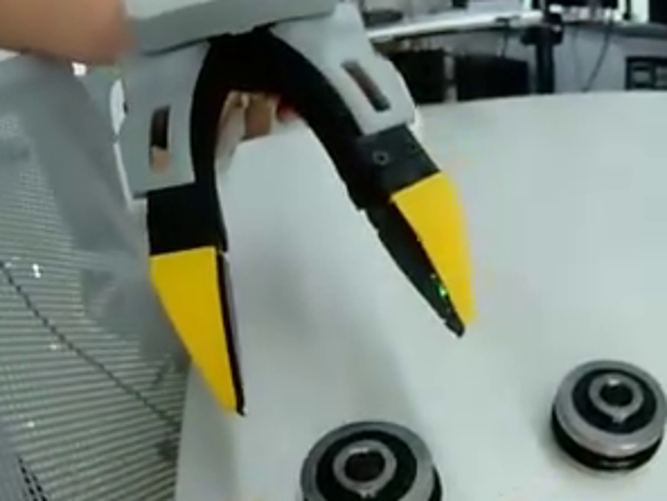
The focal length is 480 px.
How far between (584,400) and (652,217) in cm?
20.2

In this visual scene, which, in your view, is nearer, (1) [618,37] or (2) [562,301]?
(2) [562,301]

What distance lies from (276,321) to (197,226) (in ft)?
0.371

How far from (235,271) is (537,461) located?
0.684ft

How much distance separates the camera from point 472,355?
19.6cm

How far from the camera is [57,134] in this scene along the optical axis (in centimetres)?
25.5

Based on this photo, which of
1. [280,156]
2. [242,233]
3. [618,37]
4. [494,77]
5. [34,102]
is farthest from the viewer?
[494,77]

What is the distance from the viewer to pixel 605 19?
2.020m

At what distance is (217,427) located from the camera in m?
0.184

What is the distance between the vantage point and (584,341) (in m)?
0.189

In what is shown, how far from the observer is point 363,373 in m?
0.199

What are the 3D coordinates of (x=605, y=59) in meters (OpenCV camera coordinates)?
(1.123, -0.830, 1.667)

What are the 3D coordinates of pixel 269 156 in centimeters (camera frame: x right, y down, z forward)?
(-6.9, -9.9, 50.0)

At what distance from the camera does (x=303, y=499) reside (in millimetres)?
148

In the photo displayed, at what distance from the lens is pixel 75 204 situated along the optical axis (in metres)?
0.254

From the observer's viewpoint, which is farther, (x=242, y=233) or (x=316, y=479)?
(x=242, y=233)

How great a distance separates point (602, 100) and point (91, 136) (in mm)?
610

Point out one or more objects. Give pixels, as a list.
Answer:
- dark rubber ring [327,486]
